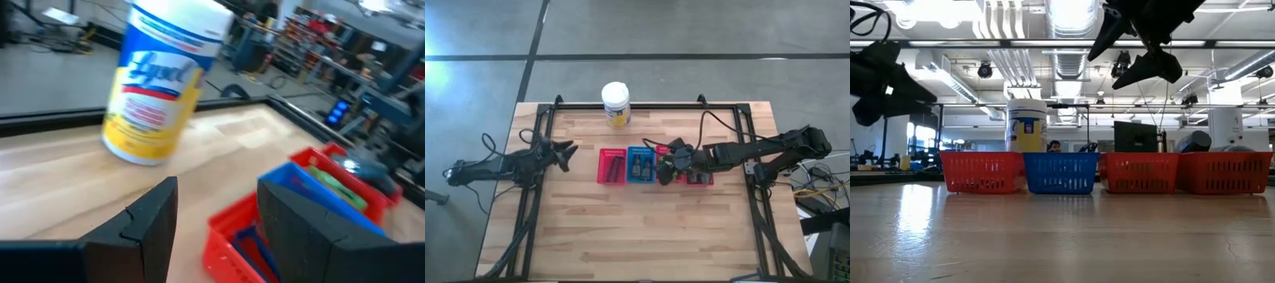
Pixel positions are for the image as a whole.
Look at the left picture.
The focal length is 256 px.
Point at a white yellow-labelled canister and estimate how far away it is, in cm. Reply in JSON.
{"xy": [161, 78], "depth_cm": 29.7}
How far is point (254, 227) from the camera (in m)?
0.320
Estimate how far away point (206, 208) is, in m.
0.346
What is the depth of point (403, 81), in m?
1.070
